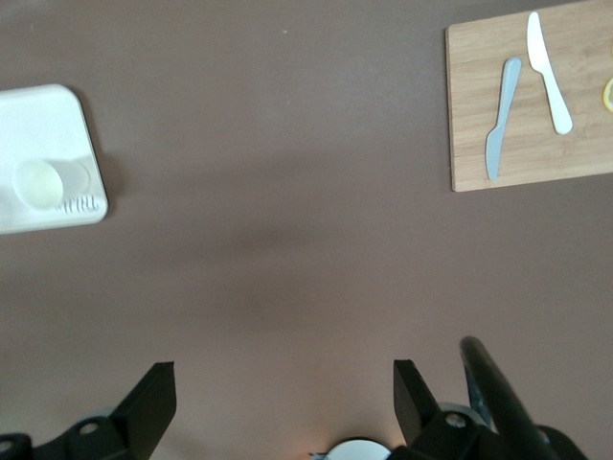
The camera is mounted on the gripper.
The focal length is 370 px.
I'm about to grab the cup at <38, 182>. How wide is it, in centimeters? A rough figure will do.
7 centimeters

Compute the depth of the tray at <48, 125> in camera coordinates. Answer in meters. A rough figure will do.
0.59 meters

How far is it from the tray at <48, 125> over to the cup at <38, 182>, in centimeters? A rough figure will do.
12 centimeters

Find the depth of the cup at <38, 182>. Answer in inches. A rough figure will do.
21 inches

